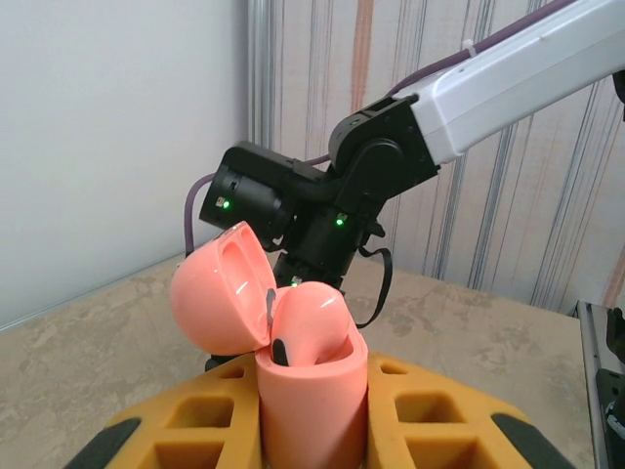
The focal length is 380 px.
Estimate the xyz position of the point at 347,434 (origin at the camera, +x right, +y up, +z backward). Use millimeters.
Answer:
(7, -36, -69)

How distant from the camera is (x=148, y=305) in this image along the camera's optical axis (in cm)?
61.8

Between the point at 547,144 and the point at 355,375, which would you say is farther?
the point at 547,144

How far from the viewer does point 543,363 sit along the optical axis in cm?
52.8

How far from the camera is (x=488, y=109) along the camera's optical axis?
26.3 centimetres

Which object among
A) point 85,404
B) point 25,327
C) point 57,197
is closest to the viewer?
point 85,404

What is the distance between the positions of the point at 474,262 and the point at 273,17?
0.688 m

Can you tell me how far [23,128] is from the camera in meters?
0.582

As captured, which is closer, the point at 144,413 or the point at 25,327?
the point at 144,413

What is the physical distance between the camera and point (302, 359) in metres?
0.074

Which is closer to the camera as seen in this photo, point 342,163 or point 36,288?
point 342,163

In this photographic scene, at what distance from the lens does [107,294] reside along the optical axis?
25.25 inches

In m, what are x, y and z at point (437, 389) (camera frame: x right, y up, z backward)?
(0.024, -0.028, -0.070)

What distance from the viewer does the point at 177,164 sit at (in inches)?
33.28

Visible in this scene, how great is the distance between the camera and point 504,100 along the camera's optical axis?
0.262m

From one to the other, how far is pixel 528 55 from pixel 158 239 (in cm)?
78.3

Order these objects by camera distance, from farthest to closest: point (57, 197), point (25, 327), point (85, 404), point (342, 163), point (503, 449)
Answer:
point (57, 197) > point (25, 327) > point (85, 404) > point (342, 163) > point (503, 449)

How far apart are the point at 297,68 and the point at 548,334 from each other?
71.6 centimetres

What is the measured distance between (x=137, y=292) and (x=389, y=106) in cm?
55.8

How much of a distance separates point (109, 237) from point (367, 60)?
0.627m

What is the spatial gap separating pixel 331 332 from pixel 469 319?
0.618 meters

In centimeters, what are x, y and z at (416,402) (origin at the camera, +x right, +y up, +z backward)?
(2.0, -3.1, -7.0)

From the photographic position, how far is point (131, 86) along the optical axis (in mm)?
710
